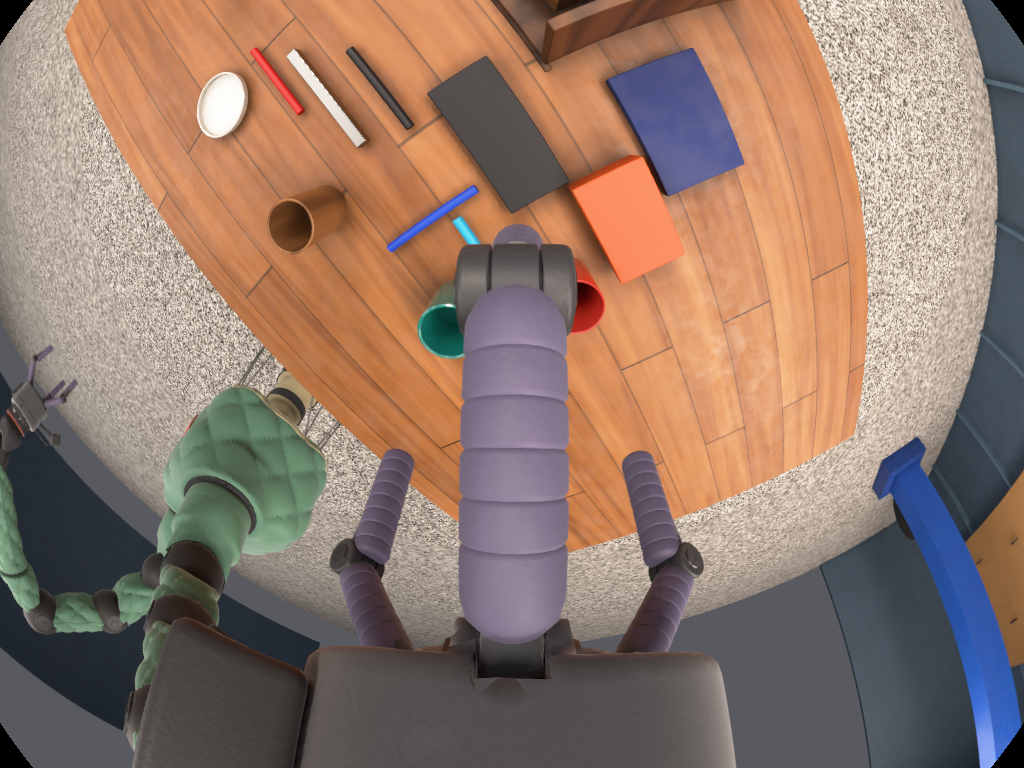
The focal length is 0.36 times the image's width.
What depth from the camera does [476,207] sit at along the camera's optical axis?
42.1 cm

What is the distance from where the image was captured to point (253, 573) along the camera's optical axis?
385.7 centimetres

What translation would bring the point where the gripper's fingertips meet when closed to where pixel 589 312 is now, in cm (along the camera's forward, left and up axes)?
(29.6, -9.0, 9.3)

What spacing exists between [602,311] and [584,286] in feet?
0.297

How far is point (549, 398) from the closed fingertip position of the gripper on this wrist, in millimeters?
90

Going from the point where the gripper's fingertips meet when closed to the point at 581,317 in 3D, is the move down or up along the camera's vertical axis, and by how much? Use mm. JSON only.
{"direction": "up", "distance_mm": 88}

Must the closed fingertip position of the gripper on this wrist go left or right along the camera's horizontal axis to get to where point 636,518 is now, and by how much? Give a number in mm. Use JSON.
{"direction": "right", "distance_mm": 44}

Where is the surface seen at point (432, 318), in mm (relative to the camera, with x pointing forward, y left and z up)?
(483, 106, 88)

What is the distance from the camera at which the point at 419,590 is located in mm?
3275

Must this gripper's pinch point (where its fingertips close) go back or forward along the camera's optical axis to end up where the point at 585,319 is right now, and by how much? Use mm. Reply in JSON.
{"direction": "forward", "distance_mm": 293}

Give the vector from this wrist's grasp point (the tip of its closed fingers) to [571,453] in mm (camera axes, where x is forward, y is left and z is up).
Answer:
(549, -110, -122)

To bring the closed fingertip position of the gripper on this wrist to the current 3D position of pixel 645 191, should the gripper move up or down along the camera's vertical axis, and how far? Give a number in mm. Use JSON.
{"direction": "up", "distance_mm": 221}

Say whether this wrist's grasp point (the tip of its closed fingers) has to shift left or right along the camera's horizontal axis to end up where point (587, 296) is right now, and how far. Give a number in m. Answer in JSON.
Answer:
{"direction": "right", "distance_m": 0.093}

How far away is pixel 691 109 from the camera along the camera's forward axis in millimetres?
310

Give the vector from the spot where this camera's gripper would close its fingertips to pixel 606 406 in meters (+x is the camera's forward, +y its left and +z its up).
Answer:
(0.475, -0.157, -0.030)

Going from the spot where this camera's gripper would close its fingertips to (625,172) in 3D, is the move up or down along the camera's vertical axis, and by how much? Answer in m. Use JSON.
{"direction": "up", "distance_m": 0.236}

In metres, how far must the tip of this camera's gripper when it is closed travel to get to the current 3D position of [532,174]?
0.346

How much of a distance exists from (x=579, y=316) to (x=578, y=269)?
58 mm

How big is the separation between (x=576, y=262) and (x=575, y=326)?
0.273 feet

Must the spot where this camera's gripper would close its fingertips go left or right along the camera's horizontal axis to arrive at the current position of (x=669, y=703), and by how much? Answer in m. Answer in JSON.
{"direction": "right", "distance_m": 0.017}
